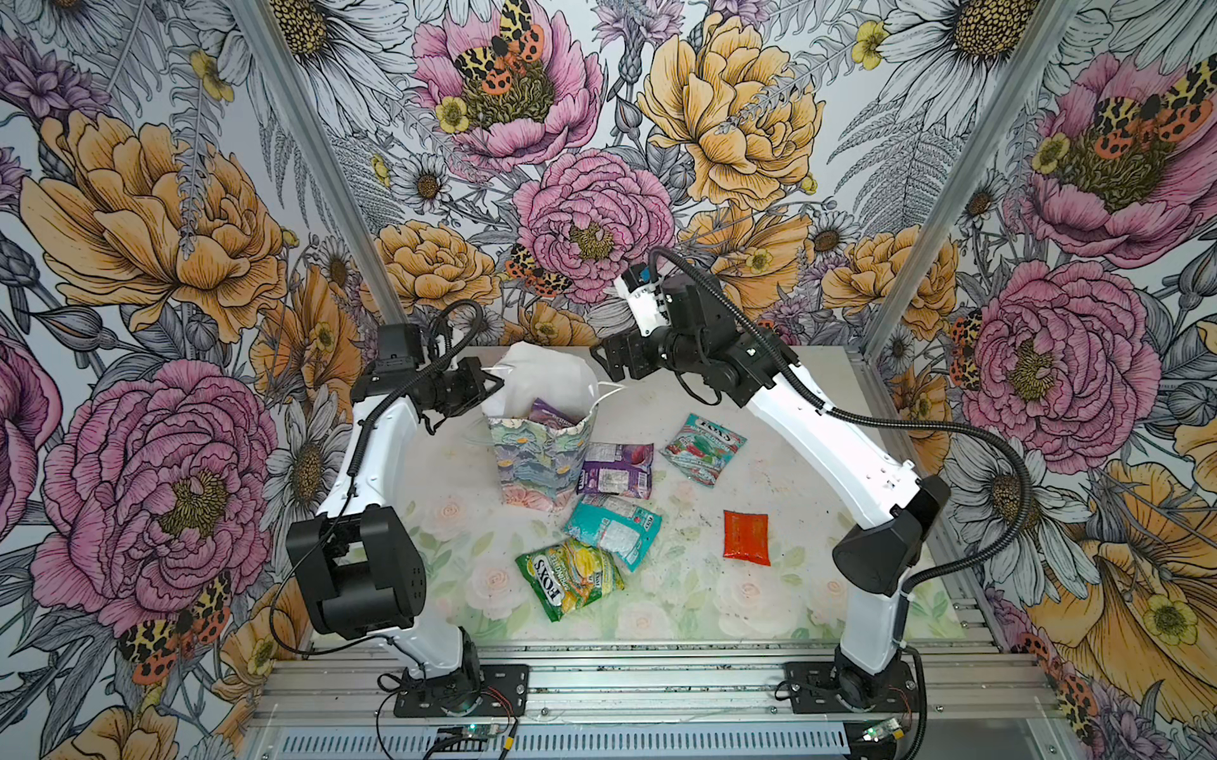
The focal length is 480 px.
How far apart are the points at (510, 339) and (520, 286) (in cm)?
18.1
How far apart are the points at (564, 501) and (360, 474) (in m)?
0.493
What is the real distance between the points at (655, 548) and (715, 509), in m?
0.147
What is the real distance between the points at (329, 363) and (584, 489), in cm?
55.1
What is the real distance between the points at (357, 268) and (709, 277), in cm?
83.9
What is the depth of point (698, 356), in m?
0.545
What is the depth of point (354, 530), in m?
0.467
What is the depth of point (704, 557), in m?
0.904
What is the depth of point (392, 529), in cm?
45.1
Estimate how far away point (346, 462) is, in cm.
51.0
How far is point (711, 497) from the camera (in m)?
0.974
